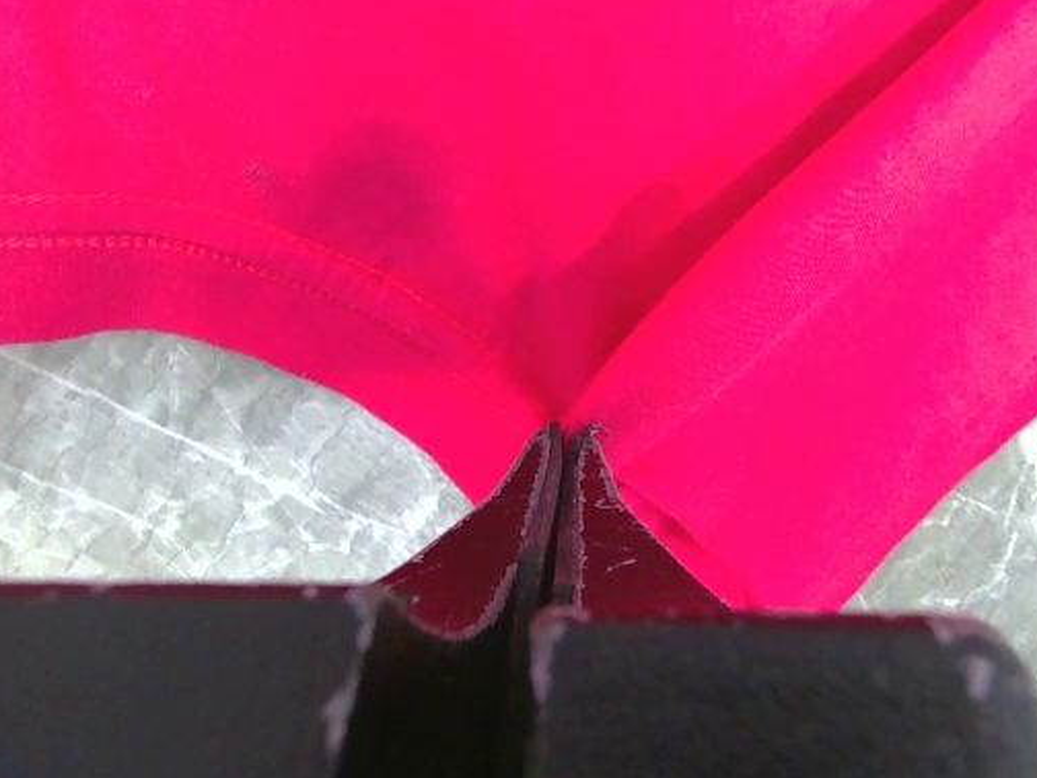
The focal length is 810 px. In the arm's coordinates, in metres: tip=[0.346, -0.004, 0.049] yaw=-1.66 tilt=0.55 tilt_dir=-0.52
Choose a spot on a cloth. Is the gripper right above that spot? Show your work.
Cloth: at (626, 128)
Where the gripper would land: (538, 380)
Error right in the image ~ 0.019 m
Error up in the image ~ 0.054 m
Image right, in the arm's axes = (cos(yaw), sin(yaw)) = (cos(-1.66), sin(-1.66)) = (-0.089, -0.996)
Image up, in the arm's axes = (-sin(yaw), cos(yaw)) = (0.996, -0.089)
Move = error right * image right + error up * image up = 0.019 * (-0.089, -0.996) + 0.054 * (0.996, -0.089) = (0.052, -0.024) m
New position = tip + move = (0.346, -0.004) + (0.052, -0.024) = (0.398, -0.028) m
Distance to move = sqrt(0.052**2 + (-0.024)**2) = 0.057 m
Lined up (within 0.02 m)? 0.057 >= 0.02, so no
